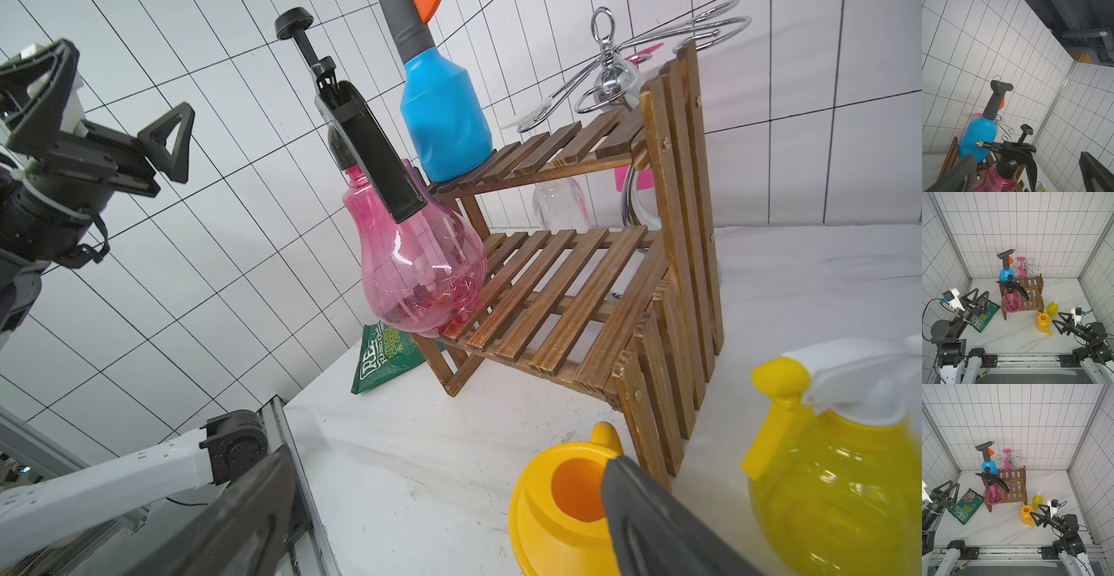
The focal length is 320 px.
Needed: the hand-frame displacement taking the fingertips to the can at <554, 509>. (Unit: inches)

Right: 2.7 in, down: 5.1 in, forward: 2.7 in

